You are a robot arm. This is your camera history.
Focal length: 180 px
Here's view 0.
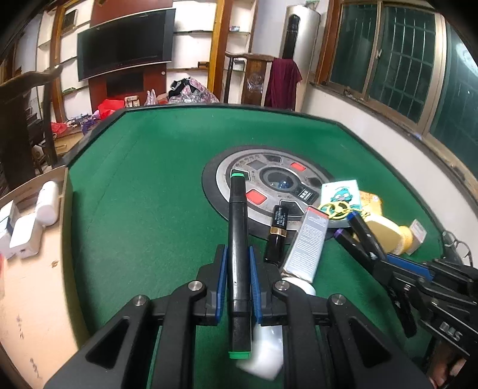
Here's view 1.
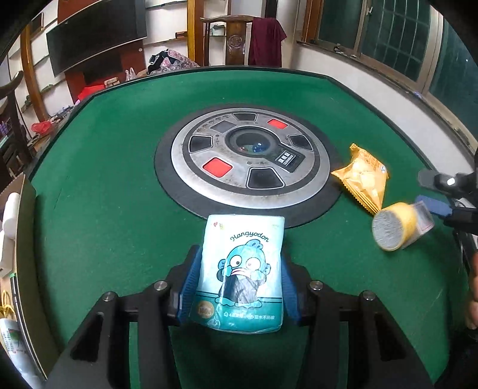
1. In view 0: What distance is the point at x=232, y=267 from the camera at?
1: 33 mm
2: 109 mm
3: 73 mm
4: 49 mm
2
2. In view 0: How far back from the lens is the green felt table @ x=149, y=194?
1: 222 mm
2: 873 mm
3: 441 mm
1
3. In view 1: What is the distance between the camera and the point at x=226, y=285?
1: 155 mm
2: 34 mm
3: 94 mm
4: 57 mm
3
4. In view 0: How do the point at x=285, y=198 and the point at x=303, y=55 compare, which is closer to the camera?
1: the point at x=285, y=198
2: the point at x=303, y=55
1
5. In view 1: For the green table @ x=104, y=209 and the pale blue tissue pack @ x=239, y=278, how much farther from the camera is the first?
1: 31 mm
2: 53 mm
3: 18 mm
2
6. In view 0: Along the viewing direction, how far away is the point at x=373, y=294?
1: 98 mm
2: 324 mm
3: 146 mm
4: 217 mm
3
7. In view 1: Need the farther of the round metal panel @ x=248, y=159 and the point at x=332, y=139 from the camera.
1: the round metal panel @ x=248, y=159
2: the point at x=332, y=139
2
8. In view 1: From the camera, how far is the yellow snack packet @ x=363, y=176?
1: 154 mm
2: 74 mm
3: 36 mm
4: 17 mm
1
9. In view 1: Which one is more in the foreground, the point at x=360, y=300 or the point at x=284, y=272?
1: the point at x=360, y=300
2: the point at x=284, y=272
1
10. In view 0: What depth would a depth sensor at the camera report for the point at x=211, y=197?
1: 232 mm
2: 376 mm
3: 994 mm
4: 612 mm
1
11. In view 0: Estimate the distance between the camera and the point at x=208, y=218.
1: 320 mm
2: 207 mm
2
